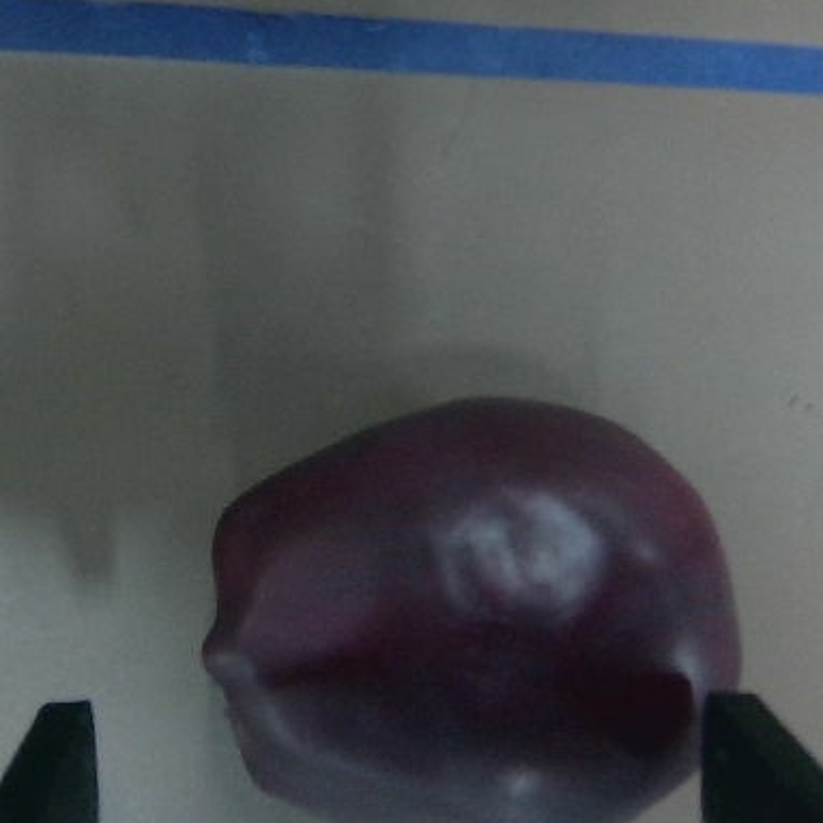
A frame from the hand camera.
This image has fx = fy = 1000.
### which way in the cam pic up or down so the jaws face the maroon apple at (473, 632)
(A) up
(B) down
(A) up

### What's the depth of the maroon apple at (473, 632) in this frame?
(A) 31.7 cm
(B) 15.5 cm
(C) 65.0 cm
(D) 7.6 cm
(B) 15.5 cm

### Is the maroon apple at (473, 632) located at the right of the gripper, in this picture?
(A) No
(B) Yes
(B) Yes

